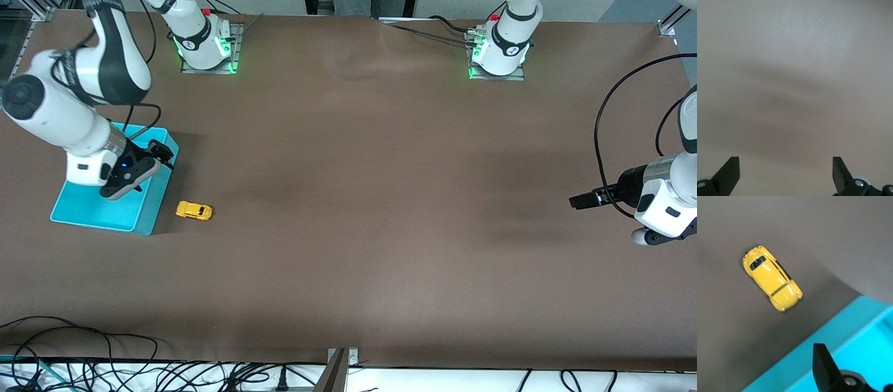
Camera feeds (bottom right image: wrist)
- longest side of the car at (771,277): 10.4 cm.
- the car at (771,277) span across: 4.4 cm.
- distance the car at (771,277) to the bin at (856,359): 19.5 cm.
